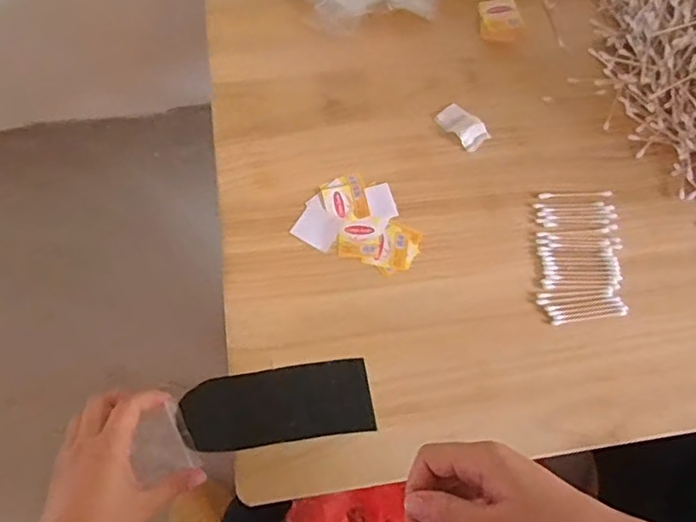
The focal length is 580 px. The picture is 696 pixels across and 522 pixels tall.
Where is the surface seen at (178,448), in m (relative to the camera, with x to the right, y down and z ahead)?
(-0.145, 0.159, 0.504)

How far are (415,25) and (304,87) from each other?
14.9cm

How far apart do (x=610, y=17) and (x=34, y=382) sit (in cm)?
107.8

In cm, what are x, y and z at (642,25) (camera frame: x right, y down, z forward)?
(32.4, -25.8, 62.5)

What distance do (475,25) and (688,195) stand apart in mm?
297

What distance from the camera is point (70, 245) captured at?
3.466 feet

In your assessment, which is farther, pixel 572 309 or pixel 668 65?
pixel 668 65

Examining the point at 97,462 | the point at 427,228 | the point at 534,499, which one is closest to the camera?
the point at 534,499

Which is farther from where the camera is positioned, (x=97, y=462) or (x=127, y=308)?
(x=127, y=308)

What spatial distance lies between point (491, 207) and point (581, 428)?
22.0 centimetres

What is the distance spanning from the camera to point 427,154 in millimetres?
606

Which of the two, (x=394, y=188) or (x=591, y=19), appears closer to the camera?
(x=394, y=188)

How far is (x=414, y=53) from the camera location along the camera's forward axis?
0.646m

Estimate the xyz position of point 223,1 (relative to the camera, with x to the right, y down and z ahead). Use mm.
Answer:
(-146, -304, 664)

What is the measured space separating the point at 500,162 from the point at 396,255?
16.1 centimetres

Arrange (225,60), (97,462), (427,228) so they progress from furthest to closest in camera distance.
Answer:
(225,60) → (427,228) → (97,462)

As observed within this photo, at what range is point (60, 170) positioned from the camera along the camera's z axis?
1.116 m

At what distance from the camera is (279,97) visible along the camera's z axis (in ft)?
2.062

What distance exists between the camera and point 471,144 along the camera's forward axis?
60.9cm

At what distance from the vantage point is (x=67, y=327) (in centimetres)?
106.1

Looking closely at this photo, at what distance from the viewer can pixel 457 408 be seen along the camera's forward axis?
515mm

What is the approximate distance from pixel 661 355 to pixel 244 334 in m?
0.382

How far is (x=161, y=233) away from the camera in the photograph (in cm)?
109.4
